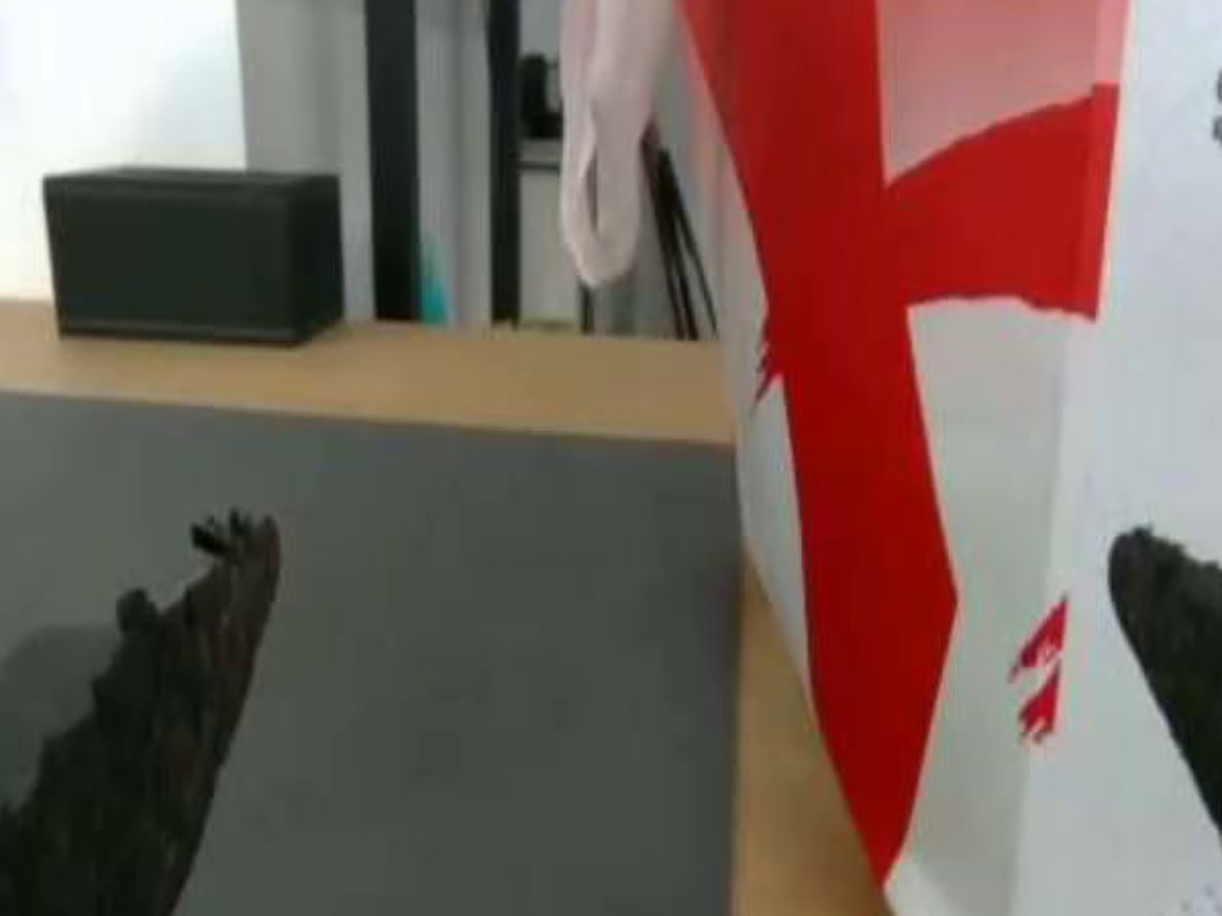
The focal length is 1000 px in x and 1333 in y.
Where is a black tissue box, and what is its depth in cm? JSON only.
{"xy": [160, 253], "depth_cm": 79.1}
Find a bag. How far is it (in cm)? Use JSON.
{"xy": [1139, 178], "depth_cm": 18.6}
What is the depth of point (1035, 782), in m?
0.223
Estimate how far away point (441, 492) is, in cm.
54.3
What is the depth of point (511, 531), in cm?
50.8
